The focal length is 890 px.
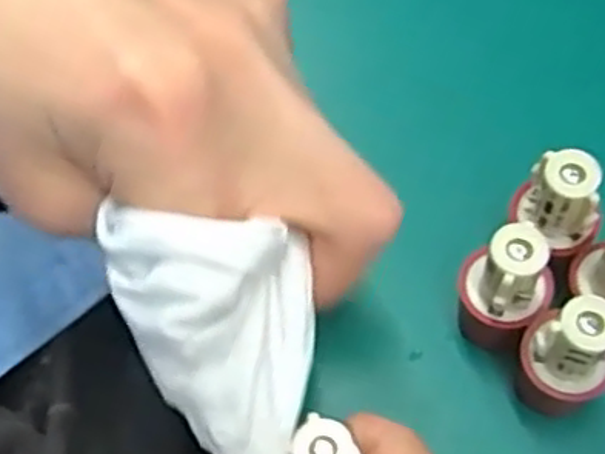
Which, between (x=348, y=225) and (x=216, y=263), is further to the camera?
(x=348, y=225)

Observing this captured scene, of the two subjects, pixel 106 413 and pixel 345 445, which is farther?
pixel 106 413

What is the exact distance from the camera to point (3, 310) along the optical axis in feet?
1.11

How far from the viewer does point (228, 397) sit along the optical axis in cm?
19.6

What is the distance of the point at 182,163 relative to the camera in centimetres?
18.7

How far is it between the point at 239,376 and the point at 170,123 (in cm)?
5.7

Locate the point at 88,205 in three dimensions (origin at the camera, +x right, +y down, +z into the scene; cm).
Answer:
(-4.8, -0.5, 20.3)

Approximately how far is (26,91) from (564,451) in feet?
0.52

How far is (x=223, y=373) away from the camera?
0.641 ft

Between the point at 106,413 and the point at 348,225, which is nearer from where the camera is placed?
the point at 348,225

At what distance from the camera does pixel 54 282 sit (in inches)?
14.21

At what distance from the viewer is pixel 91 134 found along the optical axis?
18.7cm

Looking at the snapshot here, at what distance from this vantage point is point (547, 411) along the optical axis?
23.1 centimetres

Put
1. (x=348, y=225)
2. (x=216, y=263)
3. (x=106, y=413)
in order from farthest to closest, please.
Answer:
(x=106, y=413)
(x=348, y=225)
(x=216, y=263)

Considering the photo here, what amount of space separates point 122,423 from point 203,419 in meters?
0.16

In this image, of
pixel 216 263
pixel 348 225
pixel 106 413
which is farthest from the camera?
pixel 106 413

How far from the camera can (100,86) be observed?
183mm

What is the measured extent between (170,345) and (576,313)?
3.62 inches

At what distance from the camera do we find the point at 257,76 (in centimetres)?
19.9

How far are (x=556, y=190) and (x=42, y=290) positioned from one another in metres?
0.21

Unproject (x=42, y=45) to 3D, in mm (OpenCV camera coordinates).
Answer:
(-54, -37, 192)

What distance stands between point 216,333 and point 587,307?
85mm

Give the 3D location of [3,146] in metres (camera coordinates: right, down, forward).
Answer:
(-0.066, -0.017, 0.205)
